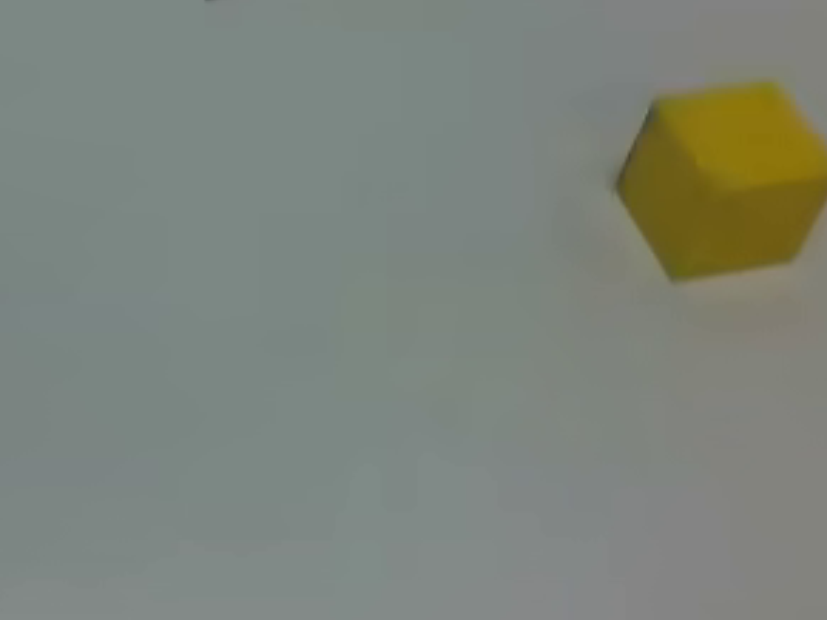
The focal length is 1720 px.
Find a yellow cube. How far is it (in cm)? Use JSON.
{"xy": [731, 177], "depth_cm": 46.6}
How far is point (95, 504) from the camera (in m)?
0.431
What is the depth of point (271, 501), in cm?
43.6
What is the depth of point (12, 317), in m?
0.468
